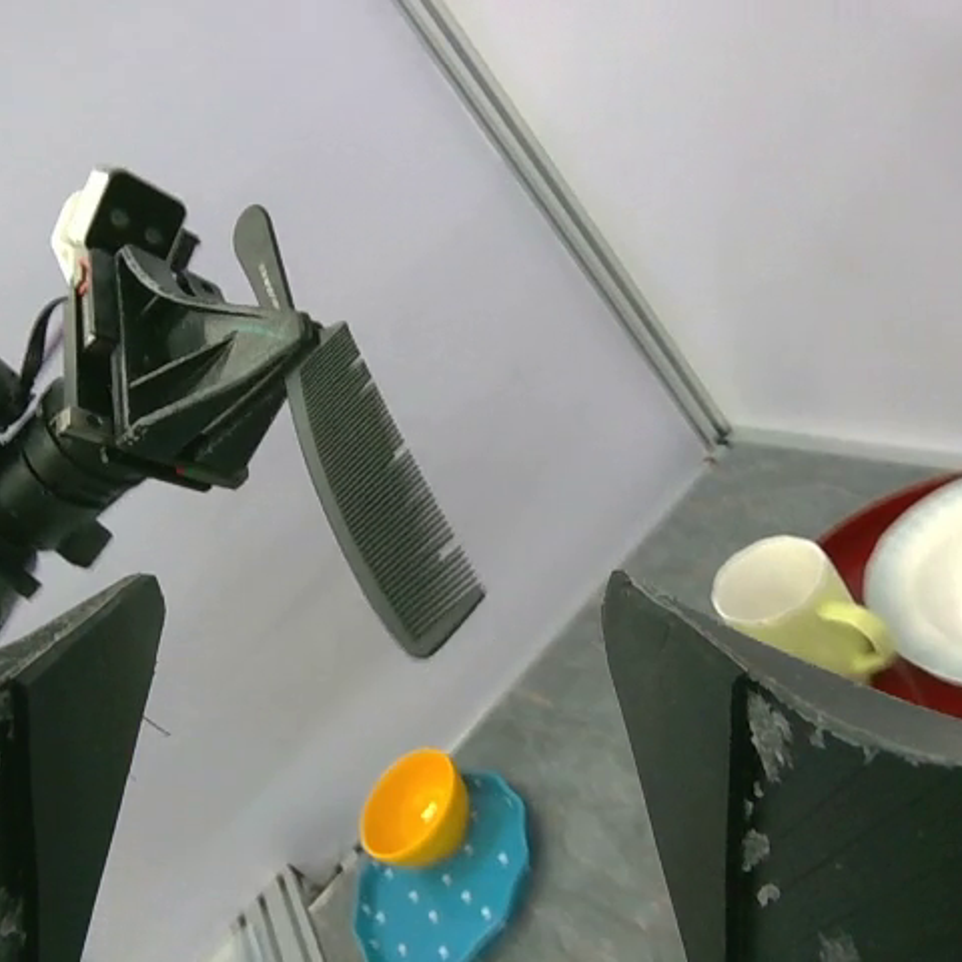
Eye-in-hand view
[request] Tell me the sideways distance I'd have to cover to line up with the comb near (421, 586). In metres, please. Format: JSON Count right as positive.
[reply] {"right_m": 0.010}
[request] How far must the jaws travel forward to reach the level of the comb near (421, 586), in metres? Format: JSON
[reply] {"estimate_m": 0.037}
